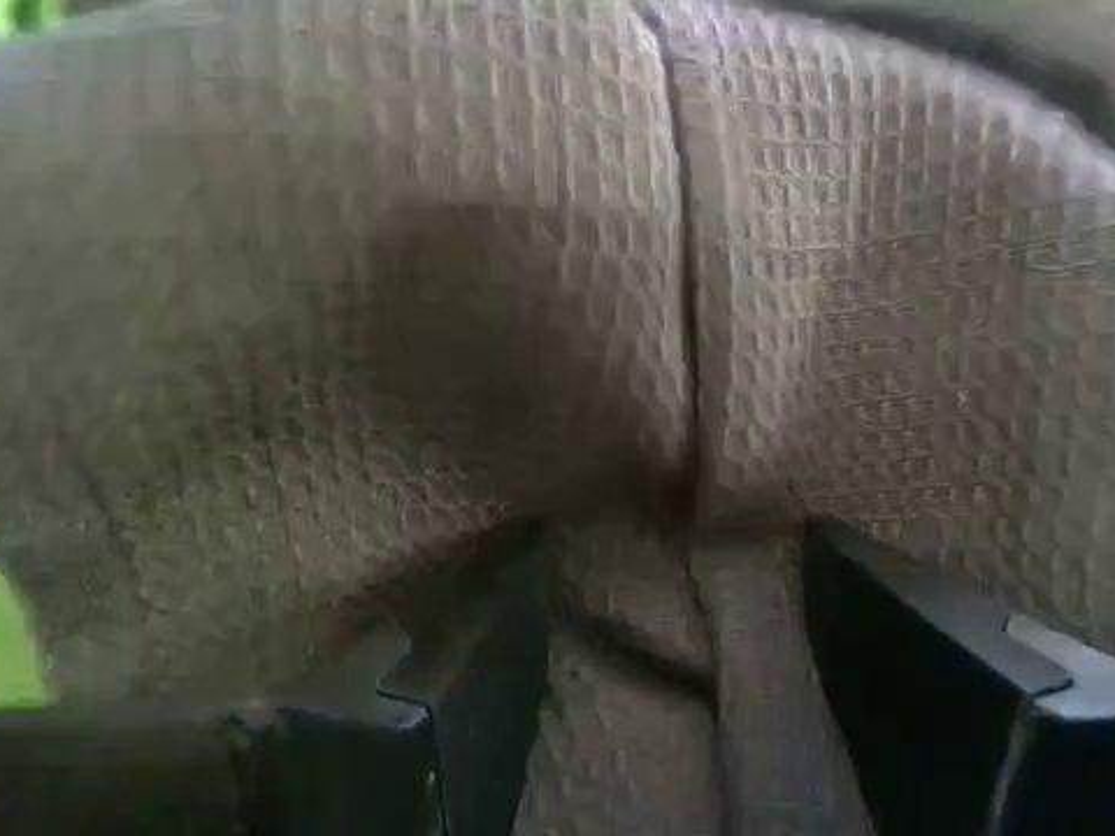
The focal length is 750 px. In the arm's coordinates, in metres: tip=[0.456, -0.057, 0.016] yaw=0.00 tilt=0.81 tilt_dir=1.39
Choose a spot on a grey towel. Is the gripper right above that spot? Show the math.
Grey towel: at (681, 498)
Spot straight below the gripper: (685, 548)
Gap right in the image ≈ -0.003 m
Gap up in the image ≈ 0.005 m
Image right, in the arm's axes = (cos(yaw), sin(yaw)) = (cos(0.00), sin(0.00)) = (1.000, 0.000)
Image up, in the arm's axes = (-sin(yaw), cos(yaw)) = (0.000, 1.000)
Move = gap right * image right + gap up * image up = -0.003 * (1.000, 0.000) + 0.005 * (0.000, 1.000) = (-0.003, 0.005) m
Goal = tip + move = (0.456, -0.057) + (-0.003, 0.005) = (0.453, -0.052) m
Distance to move = sqrt((-0.003)^2 + 0.005^2) = 0.006 m
Lined up (within 0.02 m)? 0.006 < 0.02, so yes
